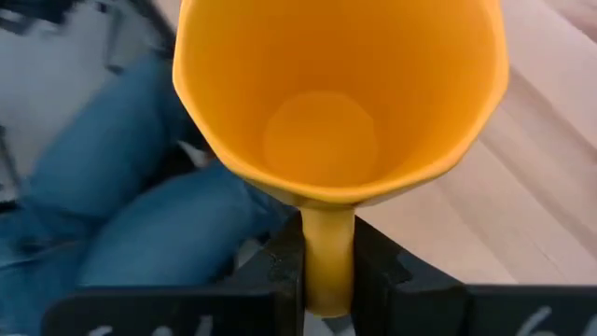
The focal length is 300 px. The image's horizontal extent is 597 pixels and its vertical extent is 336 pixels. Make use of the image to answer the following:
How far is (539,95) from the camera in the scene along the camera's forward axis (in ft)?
0.67

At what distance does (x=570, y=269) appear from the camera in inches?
7.62

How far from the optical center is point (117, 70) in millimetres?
1364

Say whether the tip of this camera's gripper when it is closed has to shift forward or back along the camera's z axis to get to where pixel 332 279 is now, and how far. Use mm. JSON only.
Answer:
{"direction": "back", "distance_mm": 25}

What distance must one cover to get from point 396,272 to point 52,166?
1.854 ft

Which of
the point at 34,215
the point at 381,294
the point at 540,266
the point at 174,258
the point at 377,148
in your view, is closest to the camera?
the point at 381,294

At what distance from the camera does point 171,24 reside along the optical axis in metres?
0.34

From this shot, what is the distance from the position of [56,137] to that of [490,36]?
0.60 meters

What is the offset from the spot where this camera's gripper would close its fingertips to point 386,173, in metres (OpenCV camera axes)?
(0.022, -0.017, 0.004)

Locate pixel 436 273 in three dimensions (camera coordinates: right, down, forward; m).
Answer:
(0.029, 0.022, 0.063)

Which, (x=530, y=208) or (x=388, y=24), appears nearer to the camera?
(x=388, y=24)

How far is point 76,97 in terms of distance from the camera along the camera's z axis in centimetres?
148.0

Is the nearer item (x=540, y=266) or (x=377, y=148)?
(x=377, y=148)

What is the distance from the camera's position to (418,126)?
0.10 meters

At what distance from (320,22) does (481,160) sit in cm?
17.2

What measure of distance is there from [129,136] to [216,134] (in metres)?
0.48

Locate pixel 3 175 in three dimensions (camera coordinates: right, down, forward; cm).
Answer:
(-168.4, 3.6, 170.9)

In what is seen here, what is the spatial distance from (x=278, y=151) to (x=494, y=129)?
175 mm

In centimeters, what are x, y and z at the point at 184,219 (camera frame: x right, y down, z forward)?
(-14.6, 6.4, 38.4)

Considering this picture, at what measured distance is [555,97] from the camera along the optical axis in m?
0.20

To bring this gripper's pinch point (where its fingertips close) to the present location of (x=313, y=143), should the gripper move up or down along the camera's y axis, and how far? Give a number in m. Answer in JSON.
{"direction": "up", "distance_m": 0.029}

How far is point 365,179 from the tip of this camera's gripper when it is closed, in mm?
24

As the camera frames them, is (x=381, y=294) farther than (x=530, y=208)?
No

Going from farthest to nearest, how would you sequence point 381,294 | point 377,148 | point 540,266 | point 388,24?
1. point 540,266
2. point 377,148
3. point 388,24
4. point 381,294

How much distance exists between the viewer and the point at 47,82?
1586mm

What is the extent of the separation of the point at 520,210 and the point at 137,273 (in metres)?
0.41

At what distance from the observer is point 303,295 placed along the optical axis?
3.39 inches
